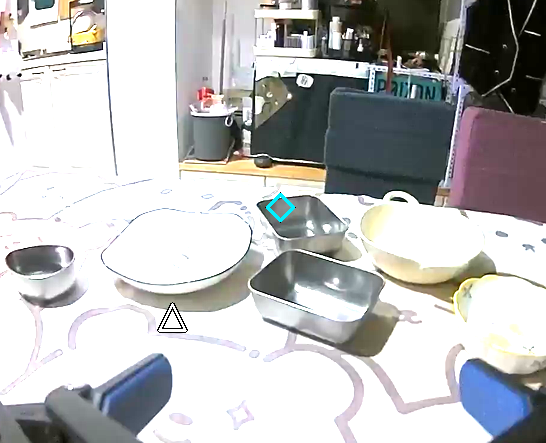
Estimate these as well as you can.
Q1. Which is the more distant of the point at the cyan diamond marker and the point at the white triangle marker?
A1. the point at the cyan diamond marker

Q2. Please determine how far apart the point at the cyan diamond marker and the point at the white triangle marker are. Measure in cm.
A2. 26.9 cm

